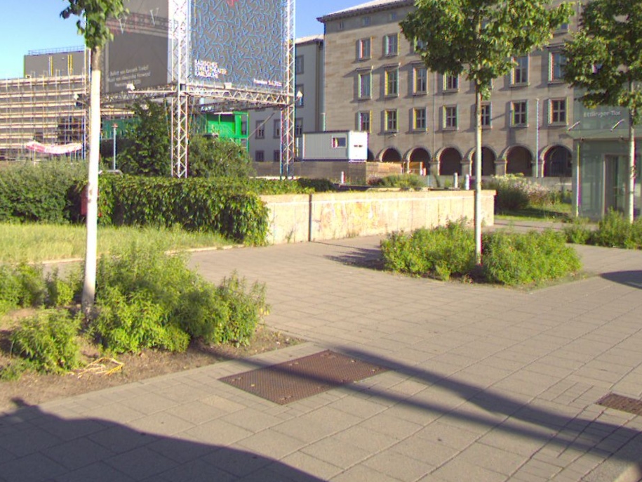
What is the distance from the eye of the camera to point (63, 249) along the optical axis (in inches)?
400

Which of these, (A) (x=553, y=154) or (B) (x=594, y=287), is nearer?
(B) (x=594, y=287)

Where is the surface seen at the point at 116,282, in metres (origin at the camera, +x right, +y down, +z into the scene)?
(-1.98, 0.40, 6.60)

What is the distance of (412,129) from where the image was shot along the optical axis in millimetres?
79096

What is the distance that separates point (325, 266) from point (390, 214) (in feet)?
20.6

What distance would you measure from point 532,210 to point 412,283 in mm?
18646

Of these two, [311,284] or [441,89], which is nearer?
[311,284]

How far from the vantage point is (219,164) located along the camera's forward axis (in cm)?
2149

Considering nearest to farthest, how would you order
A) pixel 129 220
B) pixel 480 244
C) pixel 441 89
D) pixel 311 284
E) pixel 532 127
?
pixel 311 284 < pixel 480 244 < pixel 129 220 < pixel 532 127 < pixel 441 89

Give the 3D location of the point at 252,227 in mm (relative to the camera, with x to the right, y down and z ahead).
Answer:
(-1266, -240, 12954)

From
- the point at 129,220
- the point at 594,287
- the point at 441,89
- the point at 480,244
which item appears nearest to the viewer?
the point at 594,287

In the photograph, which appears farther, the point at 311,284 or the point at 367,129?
the point at 367,129

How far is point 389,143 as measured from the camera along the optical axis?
3189 inches

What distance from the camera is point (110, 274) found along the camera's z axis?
666 centimetres

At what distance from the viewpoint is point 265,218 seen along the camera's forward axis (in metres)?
13.0

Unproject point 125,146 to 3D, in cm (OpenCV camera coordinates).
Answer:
(-658, -303, 2272)

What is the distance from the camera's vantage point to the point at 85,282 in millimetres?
6909

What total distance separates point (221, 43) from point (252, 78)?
5.50ft

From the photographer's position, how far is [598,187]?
2419 centimetres

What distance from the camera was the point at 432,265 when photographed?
35.6 ft

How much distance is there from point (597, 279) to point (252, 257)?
15.6ft

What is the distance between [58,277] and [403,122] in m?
73.9

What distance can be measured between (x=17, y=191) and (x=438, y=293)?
11.9 metres
